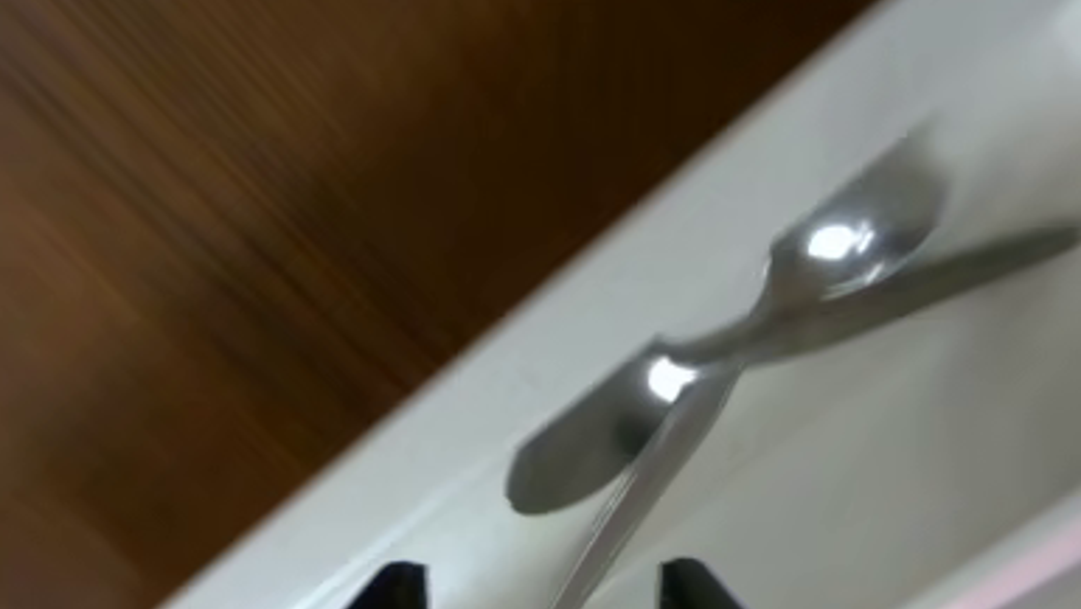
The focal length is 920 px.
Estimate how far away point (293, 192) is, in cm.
18.7
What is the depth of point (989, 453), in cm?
18.4
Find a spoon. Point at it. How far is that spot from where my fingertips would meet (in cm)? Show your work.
Where the fingertips would meet: pixel (541, 608), depth ≈ 9.5 cm
Spoon: pixel (857, 239), depth ≈ 19.1 cm
Forward = object depth - fingertip depth = 19.1 - 9.5 = 9.6 cm
Right of the fingertips ≈ 6.5 cm
Down from the fingertips ≈ -4.3 cm
Total distance = sqrt(forward^2 + right^2 + down^2) = sqrt(9.6^2 + 6.5^2 + (-4.3)^2) = 12.4 cm
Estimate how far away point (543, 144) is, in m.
0.186
